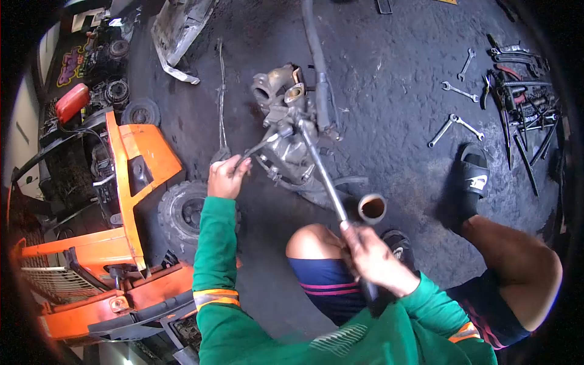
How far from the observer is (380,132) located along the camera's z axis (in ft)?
1.739

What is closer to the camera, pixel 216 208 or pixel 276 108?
pixel 216 208

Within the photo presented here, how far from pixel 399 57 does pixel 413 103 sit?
6.04 inches

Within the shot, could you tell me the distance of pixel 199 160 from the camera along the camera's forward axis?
117.0 centimetres

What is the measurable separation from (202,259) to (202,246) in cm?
3.1

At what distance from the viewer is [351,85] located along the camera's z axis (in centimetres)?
52.9

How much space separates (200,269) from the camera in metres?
0.341

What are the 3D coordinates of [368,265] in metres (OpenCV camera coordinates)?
(0.115, 0.122, 0.242)

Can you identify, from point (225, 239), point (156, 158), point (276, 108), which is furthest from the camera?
point (156, 158)

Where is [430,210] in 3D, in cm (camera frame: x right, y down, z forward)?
(48.6, 9.6, 51.6)

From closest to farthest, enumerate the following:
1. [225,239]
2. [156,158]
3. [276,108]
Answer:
[225,239]
[276,108]
[156,158]

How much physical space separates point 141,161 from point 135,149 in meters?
0.187

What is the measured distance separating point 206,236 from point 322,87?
400 mm

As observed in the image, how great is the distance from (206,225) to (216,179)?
10.5 cm

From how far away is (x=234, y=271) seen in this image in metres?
0.392

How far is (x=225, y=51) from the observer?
0.714 meters

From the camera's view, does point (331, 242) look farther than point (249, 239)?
No

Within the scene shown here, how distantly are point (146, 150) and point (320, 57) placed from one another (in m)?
1.300

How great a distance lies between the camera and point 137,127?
41.22 inches

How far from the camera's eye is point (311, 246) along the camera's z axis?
1.314ft

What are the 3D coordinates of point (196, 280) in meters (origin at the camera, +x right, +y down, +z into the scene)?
(-0.205, 0.213, 0.335)

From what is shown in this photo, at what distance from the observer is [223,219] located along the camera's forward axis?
0.387 meters

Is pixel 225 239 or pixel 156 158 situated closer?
pixel 225 239
